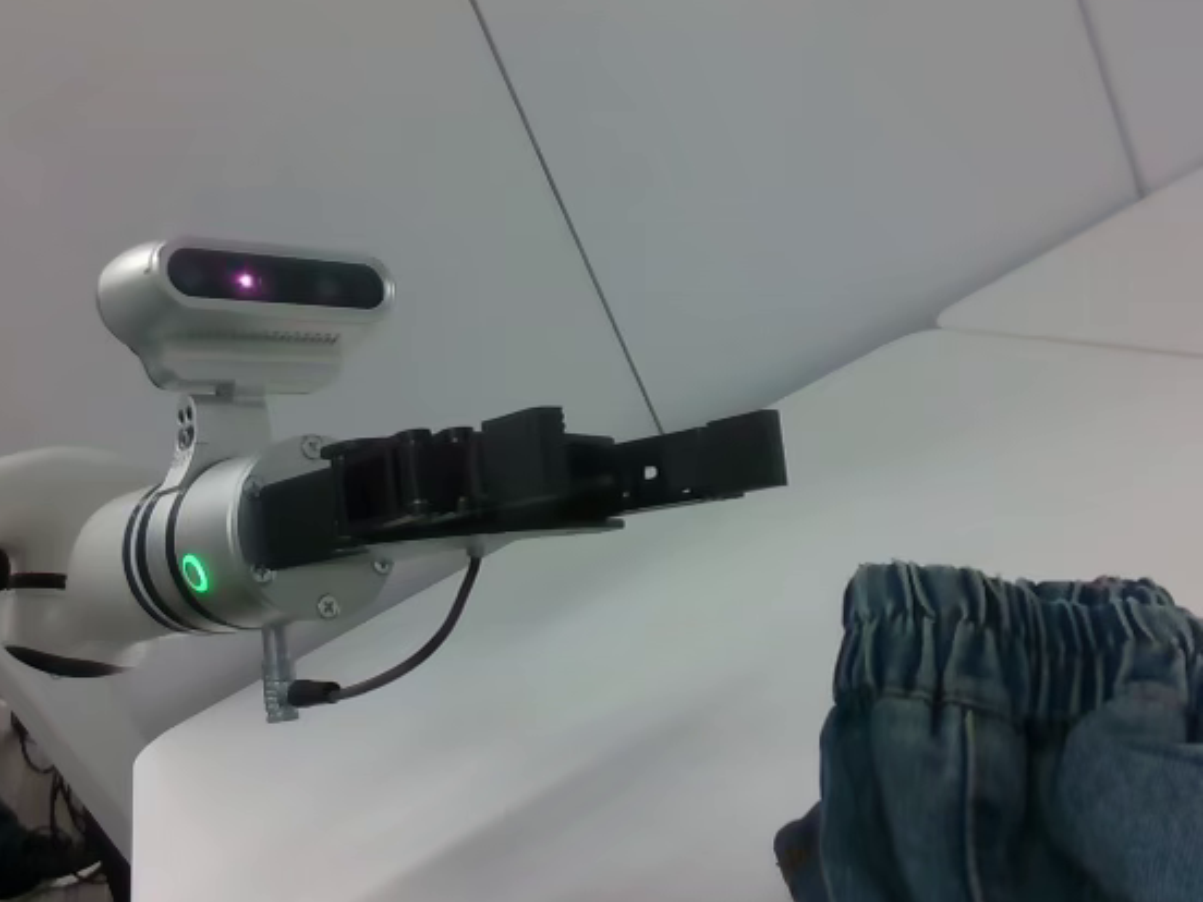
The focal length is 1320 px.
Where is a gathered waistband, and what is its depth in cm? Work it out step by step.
Position in the image: (1025, 650)
Opposite edges: (1016, 720), (1026, 583)
Span in pixels = √((1026 - 1016)² + (720 - 583)²) = 137 px
True span ≈ 4.0 cm
Distance from the camera = focal length · true span / span in pixels = 1320 · 4.0 / 137 = 38.5 cm
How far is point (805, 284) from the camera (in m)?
0.92
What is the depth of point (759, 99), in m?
0.88
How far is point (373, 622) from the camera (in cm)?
86.1
